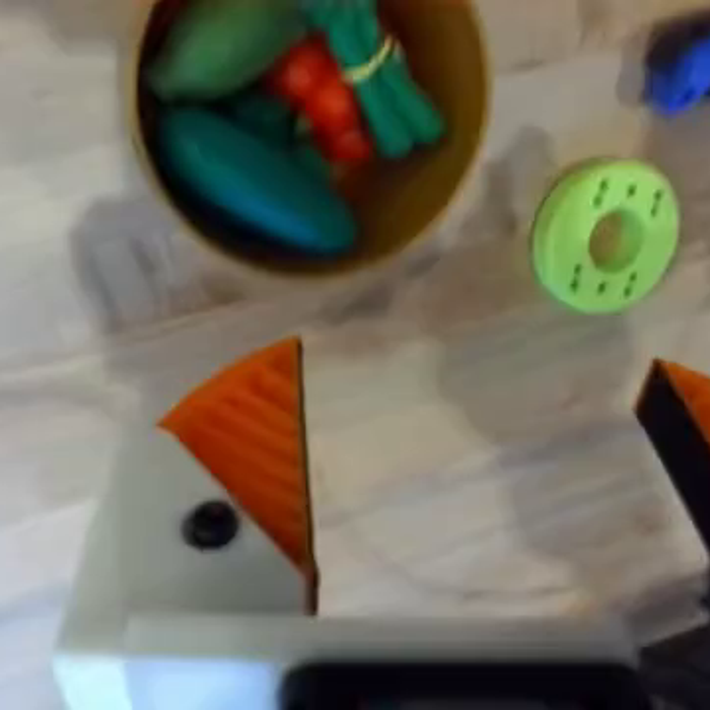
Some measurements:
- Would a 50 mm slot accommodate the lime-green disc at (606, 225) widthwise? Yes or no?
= no
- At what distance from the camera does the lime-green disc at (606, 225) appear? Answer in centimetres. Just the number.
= 42.3
